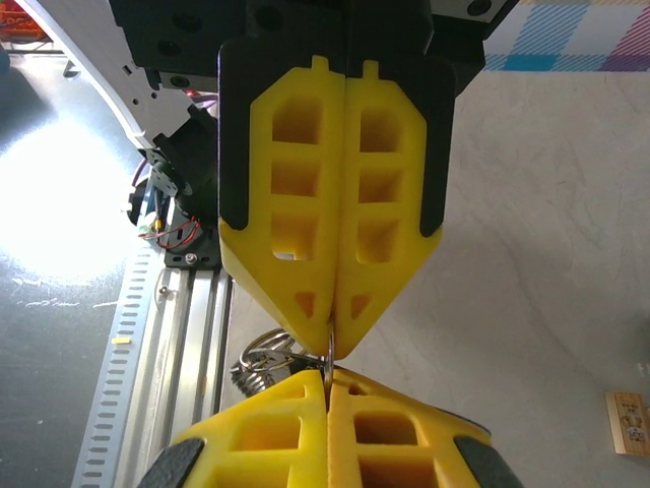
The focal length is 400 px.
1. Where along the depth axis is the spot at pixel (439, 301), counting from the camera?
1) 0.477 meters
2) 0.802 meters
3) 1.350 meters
1)
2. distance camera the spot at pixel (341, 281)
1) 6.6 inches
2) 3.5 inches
2)
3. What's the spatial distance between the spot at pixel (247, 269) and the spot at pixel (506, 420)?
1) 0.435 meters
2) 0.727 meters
1)
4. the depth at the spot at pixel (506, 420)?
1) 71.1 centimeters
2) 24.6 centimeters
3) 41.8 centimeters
3)
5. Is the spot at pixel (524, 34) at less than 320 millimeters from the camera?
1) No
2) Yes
1)
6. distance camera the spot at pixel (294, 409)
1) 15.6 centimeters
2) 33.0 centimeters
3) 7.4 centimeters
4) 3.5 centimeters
3)
